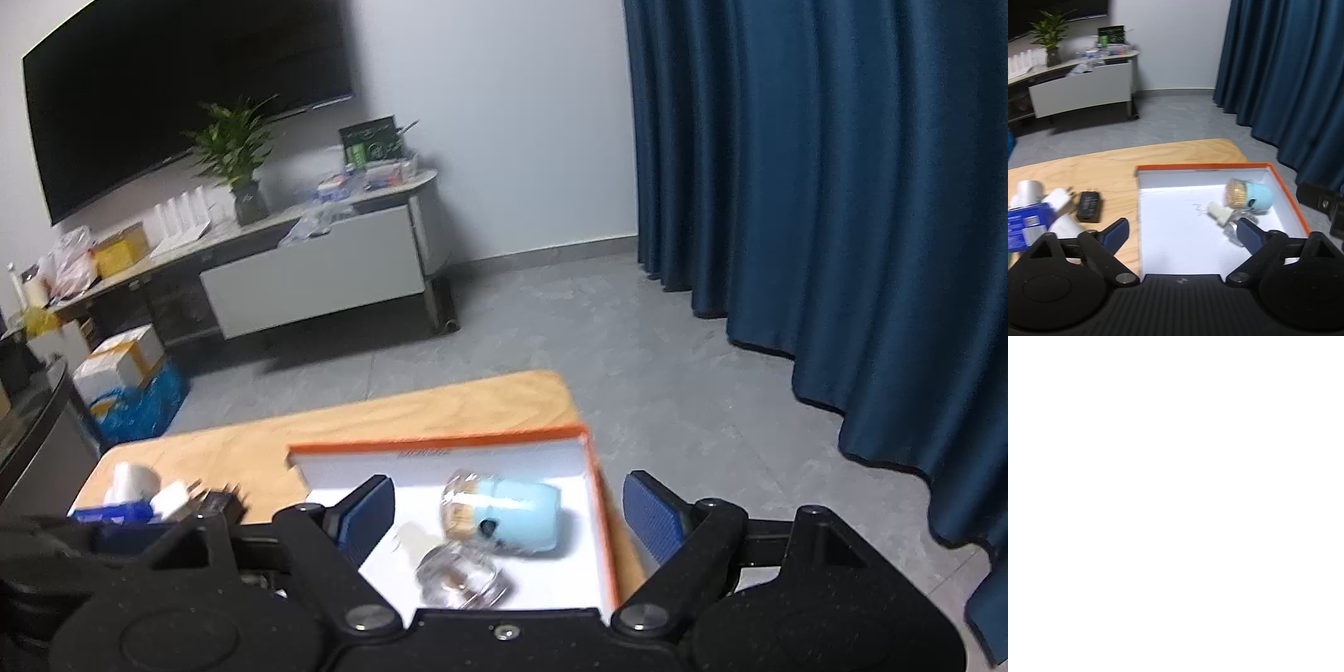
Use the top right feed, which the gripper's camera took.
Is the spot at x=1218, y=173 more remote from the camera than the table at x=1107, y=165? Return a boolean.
false

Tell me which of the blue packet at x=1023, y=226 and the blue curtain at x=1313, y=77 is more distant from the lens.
the blue curtain

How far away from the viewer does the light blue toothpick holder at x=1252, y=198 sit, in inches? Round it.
9 in

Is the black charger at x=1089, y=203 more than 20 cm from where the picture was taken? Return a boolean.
true

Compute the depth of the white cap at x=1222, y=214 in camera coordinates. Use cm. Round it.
24 cm

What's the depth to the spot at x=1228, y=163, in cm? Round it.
28 cm

